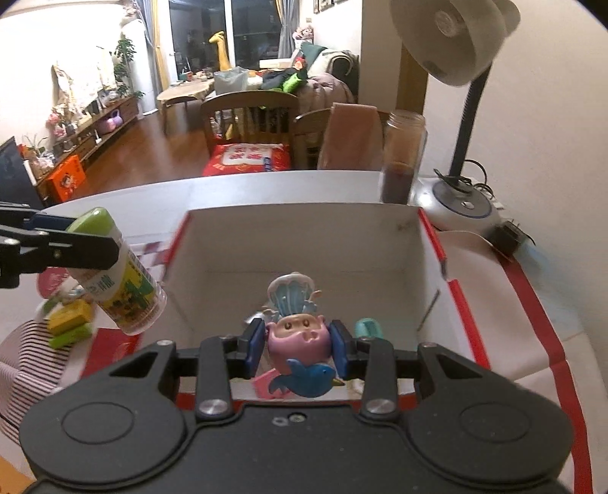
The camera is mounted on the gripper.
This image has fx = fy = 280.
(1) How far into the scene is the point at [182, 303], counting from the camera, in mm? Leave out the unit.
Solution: 286
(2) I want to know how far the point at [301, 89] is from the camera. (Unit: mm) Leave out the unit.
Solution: 1509
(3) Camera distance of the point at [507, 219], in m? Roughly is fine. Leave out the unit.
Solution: 0.46
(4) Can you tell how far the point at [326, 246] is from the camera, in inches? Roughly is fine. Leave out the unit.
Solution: 13
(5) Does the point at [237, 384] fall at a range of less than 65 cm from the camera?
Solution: yes
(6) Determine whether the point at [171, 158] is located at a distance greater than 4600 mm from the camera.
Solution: no
